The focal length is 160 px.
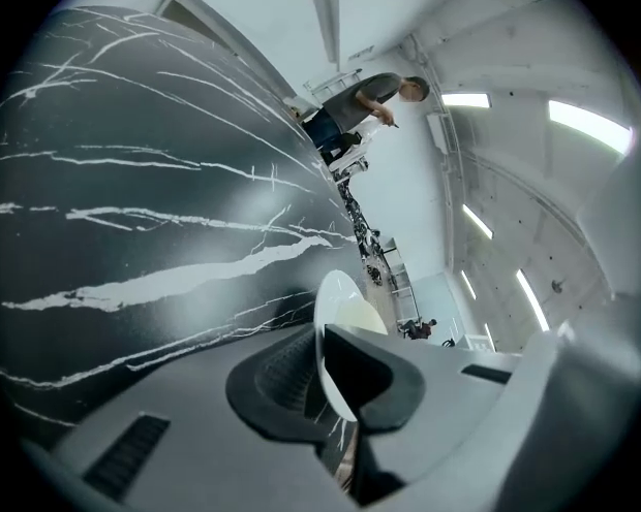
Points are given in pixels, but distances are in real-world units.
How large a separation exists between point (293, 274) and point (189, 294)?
9.8cm

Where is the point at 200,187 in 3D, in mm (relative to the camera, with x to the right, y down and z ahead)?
(-92, -52, 95)

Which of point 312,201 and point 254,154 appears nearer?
point 254,154

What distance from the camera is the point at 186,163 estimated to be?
0.283ft

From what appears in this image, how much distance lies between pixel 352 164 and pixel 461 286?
20.367 ft

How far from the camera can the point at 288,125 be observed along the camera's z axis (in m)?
0.300

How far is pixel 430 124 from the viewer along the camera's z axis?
2561 mm

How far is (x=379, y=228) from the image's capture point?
16.260 ft

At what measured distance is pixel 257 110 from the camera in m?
0.199

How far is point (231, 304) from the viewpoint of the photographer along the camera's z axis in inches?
3.71

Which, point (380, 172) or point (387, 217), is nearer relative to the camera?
point (380, 172)

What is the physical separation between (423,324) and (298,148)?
5464 millimetres

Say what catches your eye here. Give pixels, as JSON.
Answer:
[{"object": "thin plate", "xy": [336, 296]}]

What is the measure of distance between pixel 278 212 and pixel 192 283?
0.389 ft

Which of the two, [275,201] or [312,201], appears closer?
[275,201]

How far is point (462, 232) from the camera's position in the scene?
4.118m

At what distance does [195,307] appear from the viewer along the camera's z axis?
0.243 ft

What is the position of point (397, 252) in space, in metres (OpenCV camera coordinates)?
(2.884, -0.123, 5.483)
